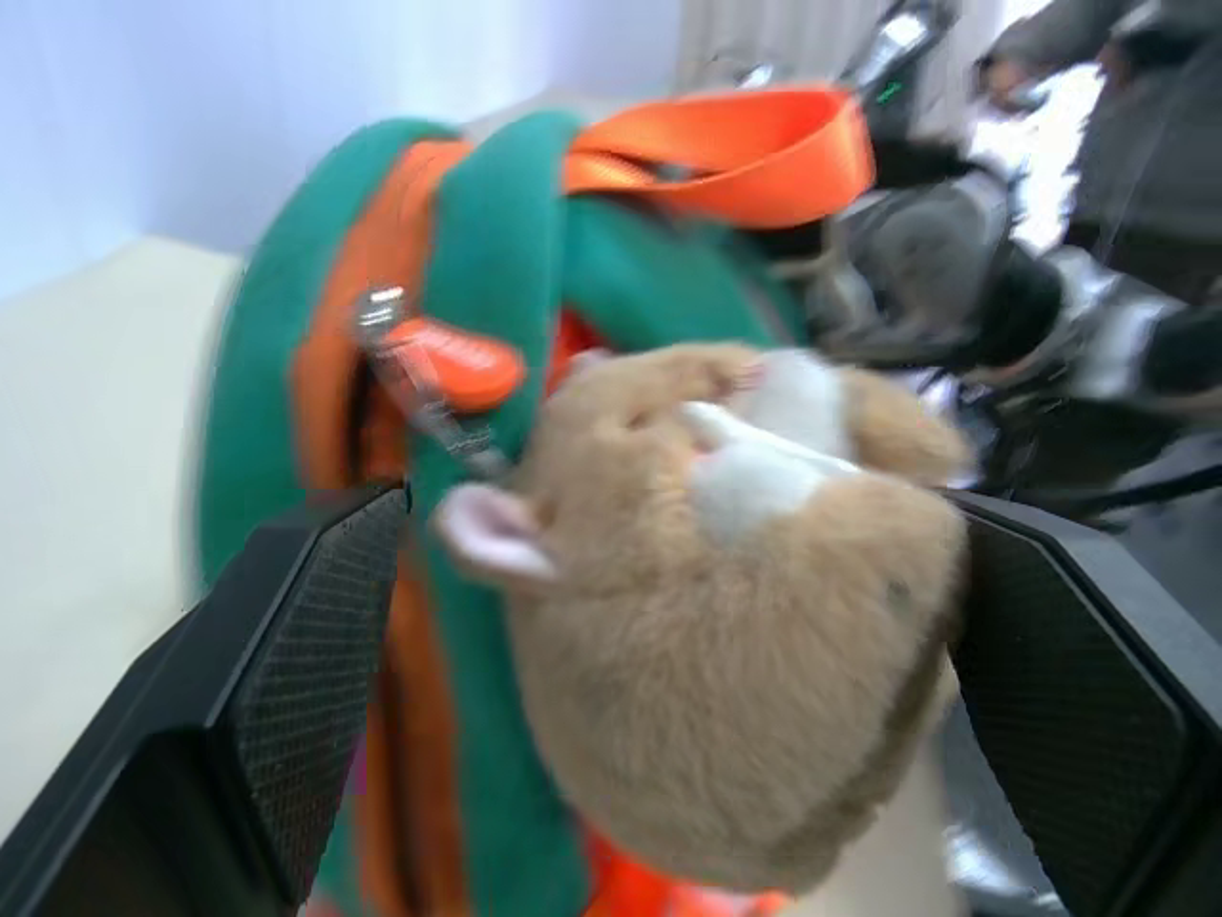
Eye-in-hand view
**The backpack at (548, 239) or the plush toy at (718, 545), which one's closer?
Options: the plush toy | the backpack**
the plush toy

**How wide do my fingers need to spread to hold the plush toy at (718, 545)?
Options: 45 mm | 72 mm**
72 mm

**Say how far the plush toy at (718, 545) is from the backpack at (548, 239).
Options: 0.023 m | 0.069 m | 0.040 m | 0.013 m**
0.069 m

